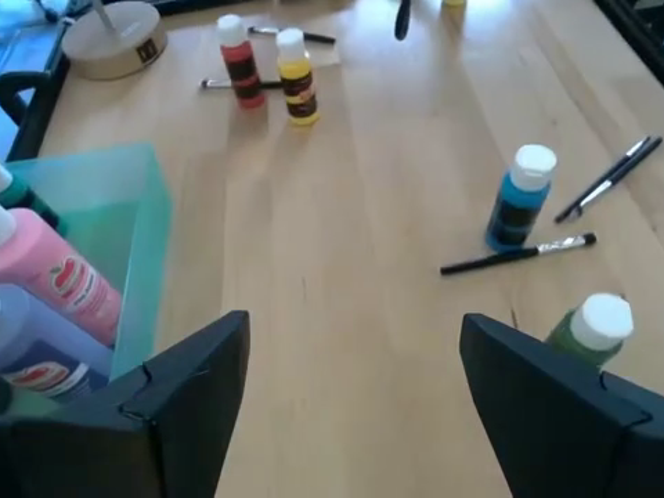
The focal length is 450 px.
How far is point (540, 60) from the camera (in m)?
0.515
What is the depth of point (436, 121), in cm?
48.3
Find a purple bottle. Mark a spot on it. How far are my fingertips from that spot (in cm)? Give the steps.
Where the fingertips would meet: at (354, 331), depth ≈ 11.0 cm
Purple bottle: at (8, 338), depth ≈ 24.5 cm
Ahead = object depth − fingertip depth = 24.5 − 11.0 = 13.5 cm
Right of the fingertips ≈ -17.8 cm
Down from the fingertips ≈ 2.8 cm
Total distance = √(ahead² + right² + down²) = √(13.5² + (-17.8)² + 2.8²) = 22.5 cm
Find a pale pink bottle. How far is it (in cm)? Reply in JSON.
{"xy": [18, 251], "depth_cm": 27.7}
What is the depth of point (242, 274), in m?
0.410
